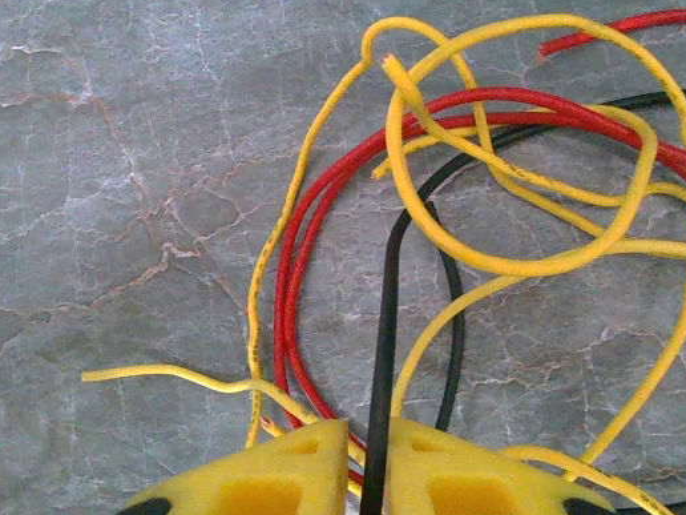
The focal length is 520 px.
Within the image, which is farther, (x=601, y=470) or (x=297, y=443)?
(x=601, y=470)

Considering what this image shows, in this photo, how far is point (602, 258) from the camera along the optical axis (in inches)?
5.26

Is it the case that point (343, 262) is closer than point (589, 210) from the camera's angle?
No

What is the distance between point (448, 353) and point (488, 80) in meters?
0.08

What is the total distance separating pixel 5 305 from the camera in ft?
0.65

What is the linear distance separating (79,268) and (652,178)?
18.4cm

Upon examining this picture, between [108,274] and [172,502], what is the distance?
0.443 feet

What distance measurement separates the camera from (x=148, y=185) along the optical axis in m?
0.18

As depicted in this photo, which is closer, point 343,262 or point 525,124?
point 525,124

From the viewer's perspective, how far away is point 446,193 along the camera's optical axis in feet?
0.48

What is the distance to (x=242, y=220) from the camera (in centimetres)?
16.7

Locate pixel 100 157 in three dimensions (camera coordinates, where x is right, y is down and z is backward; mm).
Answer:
(-85, -35, -185)

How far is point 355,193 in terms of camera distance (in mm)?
155

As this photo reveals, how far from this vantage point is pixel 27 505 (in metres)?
0.19

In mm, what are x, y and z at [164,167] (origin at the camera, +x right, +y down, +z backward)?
(-60, -30, -176)

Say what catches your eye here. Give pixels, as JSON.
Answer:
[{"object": "black cable", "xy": [384, 358]}]

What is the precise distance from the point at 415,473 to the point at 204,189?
12.6 cm

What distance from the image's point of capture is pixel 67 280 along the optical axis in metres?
0.19
